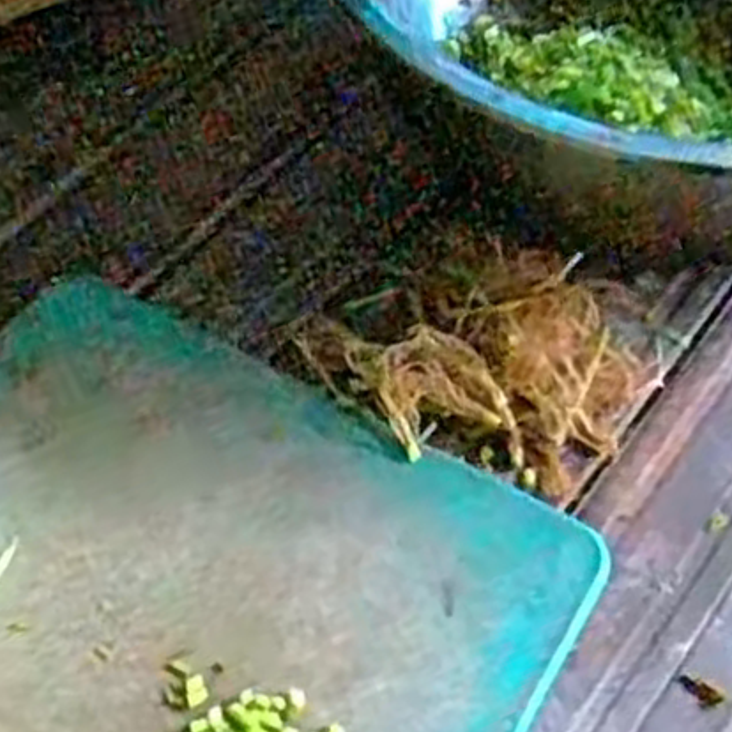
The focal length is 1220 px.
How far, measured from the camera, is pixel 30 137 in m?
0.665

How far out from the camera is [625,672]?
1.604 ft

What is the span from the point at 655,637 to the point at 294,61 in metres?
0.366

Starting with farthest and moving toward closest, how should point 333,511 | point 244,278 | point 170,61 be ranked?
point 170,61
point 244,278
point 333,511

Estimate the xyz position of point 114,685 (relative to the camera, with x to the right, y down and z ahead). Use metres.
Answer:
(-0.098, 0.125, 0.488)

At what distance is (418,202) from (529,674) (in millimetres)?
249

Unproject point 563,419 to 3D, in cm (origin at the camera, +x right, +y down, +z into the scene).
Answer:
(8.9, 2.4, 54.4)

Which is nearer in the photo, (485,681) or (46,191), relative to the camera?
(485,681)

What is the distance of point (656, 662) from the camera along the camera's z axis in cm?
49.0

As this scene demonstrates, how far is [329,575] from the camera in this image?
0.513 m

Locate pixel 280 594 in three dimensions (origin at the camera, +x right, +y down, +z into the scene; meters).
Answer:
(-0.035, 0.094, 0.506)

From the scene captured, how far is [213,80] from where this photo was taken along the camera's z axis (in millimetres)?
679

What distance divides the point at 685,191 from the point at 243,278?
0.221 m

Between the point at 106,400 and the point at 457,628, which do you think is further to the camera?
the point at 106,400

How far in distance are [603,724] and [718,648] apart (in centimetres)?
5.8

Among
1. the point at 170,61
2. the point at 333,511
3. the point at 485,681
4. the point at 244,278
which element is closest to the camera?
the point at 485,681

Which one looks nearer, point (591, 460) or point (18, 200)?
point (591, 460)

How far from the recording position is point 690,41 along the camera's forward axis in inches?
26.17

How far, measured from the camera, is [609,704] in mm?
483

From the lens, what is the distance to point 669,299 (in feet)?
1.878

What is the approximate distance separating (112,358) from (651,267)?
258 millimetres

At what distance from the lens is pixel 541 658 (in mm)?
485

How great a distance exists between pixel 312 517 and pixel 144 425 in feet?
0.294
